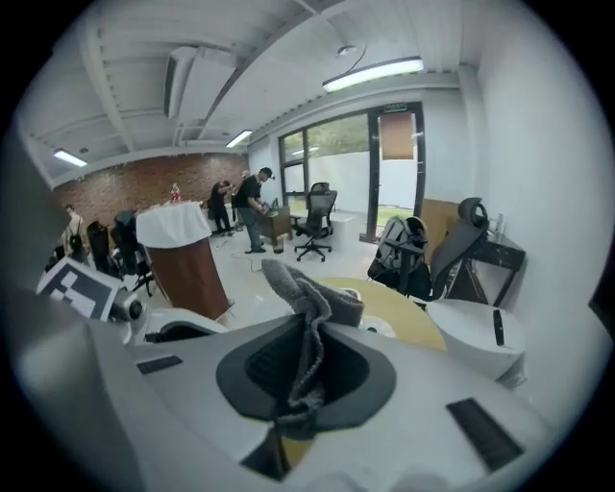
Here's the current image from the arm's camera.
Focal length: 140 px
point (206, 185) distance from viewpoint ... 3.38 metres
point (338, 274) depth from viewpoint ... 1.83 metres
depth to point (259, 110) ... 2.28 metres
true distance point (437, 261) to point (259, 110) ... 3.74 metres
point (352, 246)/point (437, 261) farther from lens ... point (352, 246)
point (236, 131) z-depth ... 2.97 metres
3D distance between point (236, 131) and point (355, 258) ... 4.15 metres
